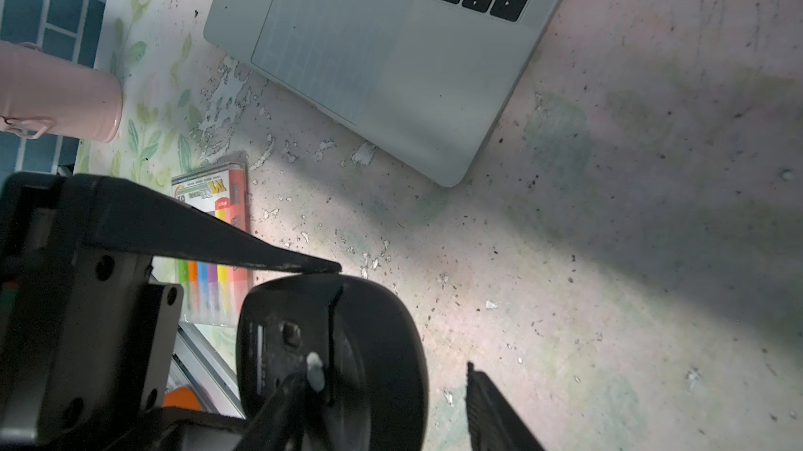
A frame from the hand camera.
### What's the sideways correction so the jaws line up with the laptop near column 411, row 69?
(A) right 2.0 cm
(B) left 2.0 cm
A

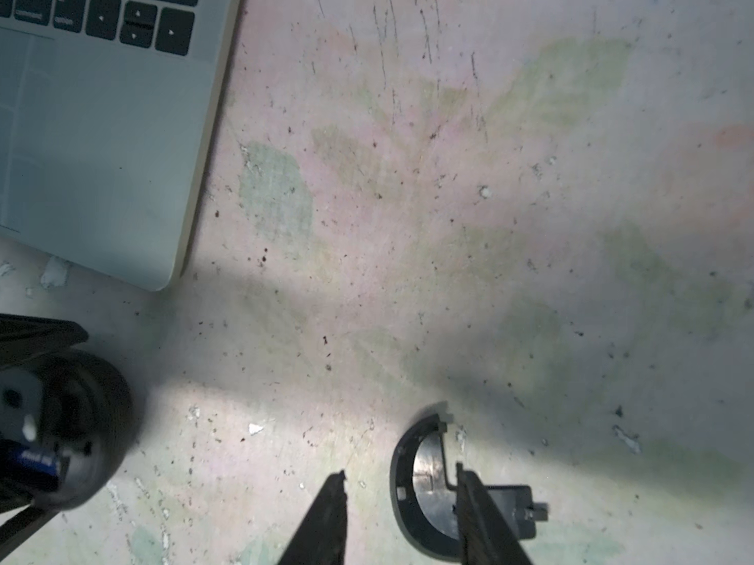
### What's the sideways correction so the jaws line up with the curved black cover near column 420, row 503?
Right 1.0 cm

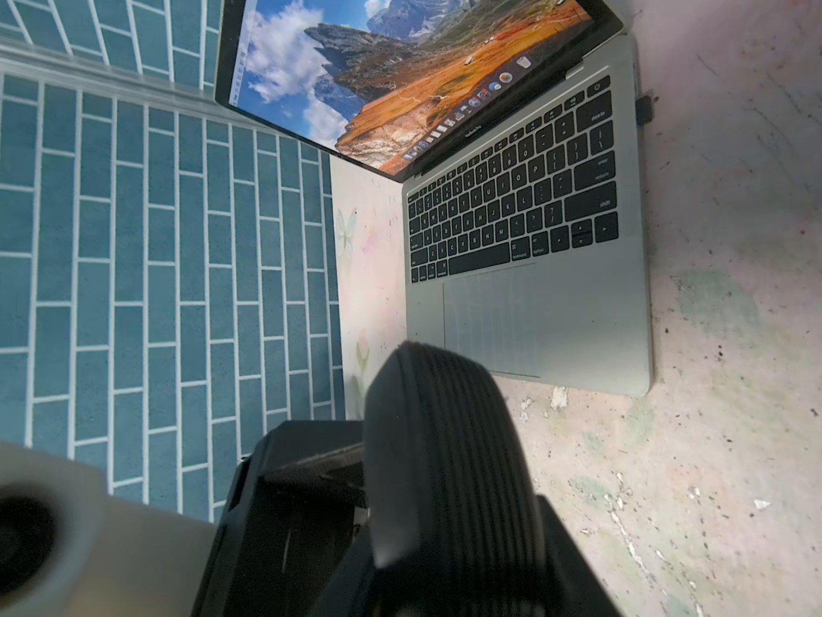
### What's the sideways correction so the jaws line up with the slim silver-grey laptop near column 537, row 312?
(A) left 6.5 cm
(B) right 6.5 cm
B

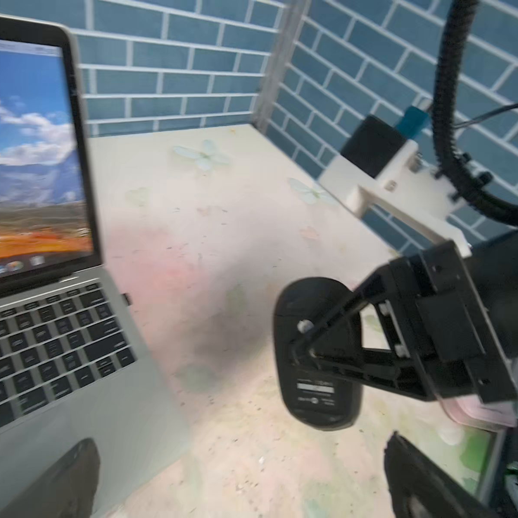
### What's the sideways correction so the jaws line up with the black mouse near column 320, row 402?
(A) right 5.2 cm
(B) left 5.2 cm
A

